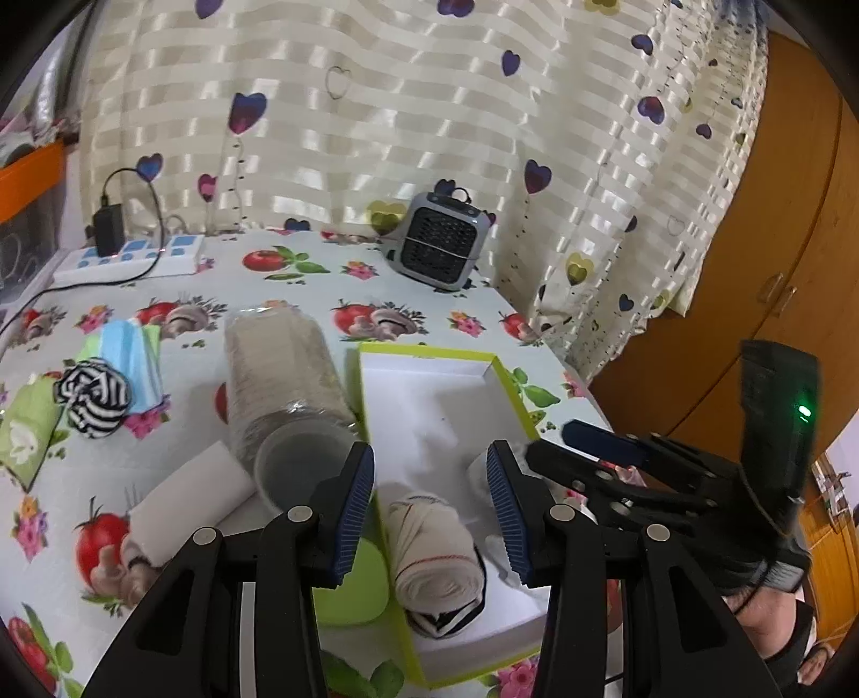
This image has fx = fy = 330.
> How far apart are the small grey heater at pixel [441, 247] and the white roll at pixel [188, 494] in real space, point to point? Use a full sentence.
The distance from the small grey heater at pixel [441, 247] to the white roll at pixel [188, 494] is 42.2 cm.
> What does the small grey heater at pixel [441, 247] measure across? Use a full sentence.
The width across the small grey heater at pixel [441, 247] works out to 12.1 cm.
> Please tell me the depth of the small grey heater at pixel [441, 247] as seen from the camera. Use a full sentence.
The distance between the lens and the small grey heater at pixel [441, 247] is 45.2 cm.
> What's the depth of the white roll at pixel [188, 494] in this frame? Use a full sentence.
Measured from the camera, the white roll at pixel [188, 494] is 16.9 cm away.
